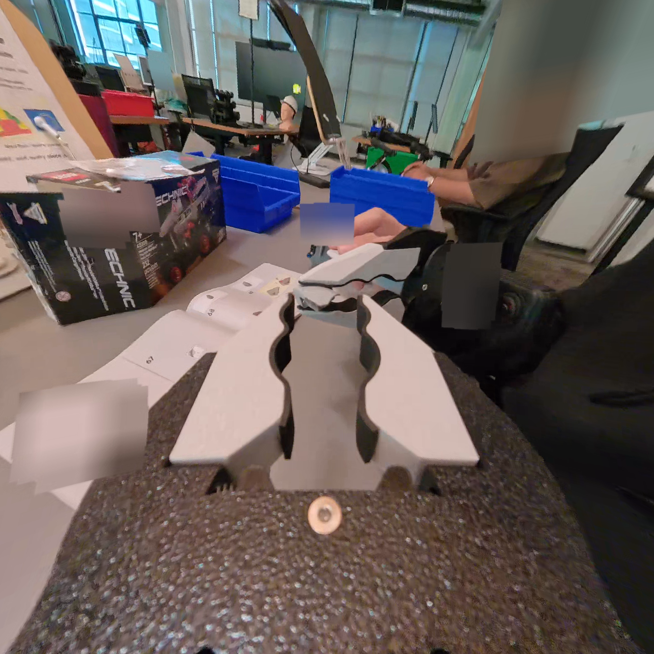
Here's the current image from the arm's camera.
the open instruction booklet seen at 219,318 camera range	13.6 in
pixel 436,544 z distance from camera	1.8 in
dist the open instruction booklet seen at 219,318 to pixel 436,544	13.3 in
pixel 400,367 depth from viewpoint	3.5 in
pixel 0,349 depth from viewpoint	10.9 in
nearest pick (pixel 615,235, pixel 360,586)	pixel 360,586
